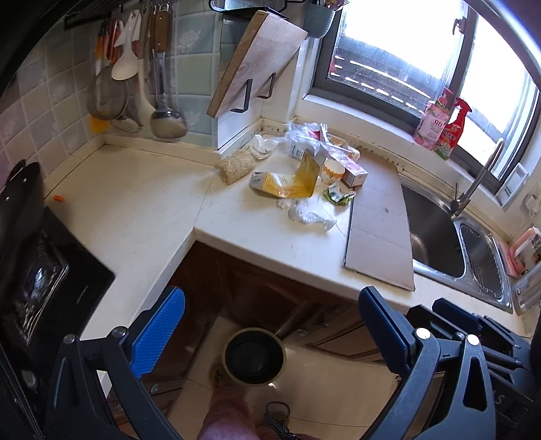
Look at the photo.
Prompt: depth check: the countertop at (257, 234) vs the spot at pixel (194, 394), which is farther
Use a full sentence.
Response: Out of the countertop at (257, 234) and the spot at pixel (194, 394), the one further from the camera is the spot at pixel (194, 394).

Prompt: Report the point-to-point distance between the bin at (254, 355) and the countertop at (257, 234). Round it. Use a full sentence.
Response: The vector from the bin at (254, 355) to the countertop at (257, 234) has a length of 75 cm.

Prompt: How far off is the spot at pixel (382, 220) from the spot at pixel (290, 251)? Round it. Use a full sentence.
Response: The distance from the spot at pixel (290, 251) to the spot at pixel (382, 220) is 24 cm.

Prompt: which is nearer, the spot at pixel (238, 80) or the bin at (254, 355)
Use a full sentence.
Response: The nearer to the camera, of the spot at pixel (238, 80) and the bin at (254, 355), is the spot at pixel (238, 80).

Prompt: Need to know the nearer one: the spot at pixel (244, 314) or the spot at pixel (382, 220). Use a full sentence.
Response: Of the spot at pixel (244, 314) and the spot at pixel (382, 220), nearest the camera position is the spot at pixel (382, 220).

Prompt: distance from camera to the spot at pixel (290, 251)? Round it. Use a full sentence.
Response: Along the camera's viewing axis, the spot at pixel (290, 251) is 35 cm out.

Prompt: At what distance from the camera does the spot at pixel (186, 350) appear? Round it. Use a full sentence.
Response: From the lens, the spot at pixel (186, 350) is about 61 cm away.

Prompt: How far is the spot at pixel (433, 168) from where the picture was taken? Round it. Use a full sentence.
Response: Measured from the camera, the spot at pixel (433, 168) is 58 cm away.

